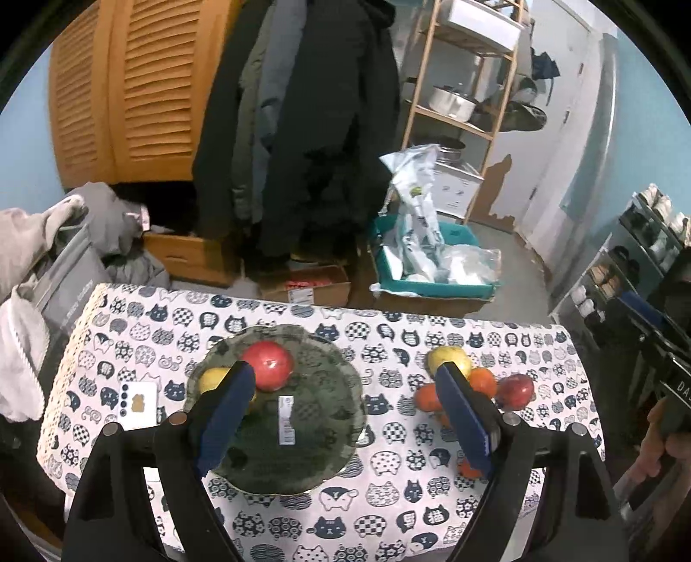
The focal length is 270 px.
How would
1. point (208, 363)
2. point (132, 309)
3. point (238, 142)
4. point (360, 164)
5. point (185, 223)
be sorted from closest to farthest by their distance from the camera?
point (208, 363), point (132, 309), point (238, 142), point (360, 164), point (185, 223)

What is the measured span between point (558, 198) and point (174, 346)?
2.169 metres

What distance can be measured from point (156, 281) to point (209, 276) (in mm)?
202

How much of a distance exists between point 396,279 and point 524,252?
163.7cm

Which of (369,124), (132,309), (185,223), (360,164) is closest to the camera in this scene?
(132,309)

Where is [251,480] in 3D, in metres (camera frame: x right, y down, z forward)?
(-0.120, 0.247, 0.267)

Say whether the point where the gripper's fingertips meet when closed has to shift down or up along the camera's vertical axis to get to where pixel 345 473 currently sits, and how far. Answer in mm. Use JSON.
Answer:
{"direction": "down", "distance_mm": 206}

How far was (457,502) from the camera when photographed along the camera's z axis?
265mm

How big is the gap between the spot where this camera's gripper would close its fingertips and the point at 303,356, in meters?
0.294

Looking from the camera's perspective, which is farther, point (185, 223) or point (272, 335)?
point (185, 223)

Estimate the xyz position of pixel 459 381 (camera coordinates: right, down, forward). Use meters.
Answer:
(0.045, 0.035, 0.092)

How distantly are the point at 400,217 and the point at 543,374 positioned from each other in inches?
20.50

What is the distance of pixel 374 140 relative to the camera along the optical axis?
21.06 inches

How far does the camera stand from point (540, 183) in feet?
4.705

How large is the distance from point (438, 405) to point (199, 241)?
79.6 cm

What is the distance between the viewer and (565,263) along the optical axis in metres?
1.213

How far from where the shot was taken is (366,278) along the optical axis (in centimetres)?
72.0

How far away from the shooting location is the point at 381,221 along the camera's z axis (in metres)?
0.723

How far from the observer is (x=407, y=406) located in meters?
0.369

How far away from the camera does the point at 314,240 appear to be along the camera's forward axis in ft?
2.462

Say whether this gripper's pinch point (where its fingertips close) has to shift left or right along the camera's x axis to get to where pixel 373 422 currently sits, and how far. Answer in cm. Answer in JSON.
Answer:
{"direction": "right", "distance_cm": 4.2}

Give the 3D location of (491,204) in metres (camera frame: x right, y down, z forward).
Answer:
(1.074, -0.632, 1.637)

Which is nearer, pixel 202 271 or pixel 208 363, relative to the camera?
pixel 208 363

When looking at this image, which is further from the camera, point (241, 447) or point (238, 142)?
point (238, 142)

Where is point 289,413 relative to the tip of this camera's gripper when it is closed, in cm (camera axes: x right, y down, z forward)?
(-7.8, 13.9, 21.7)

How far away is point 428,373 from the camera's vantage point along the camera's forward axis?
0.424m

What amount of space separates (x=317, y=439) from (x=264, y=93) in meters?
0.614
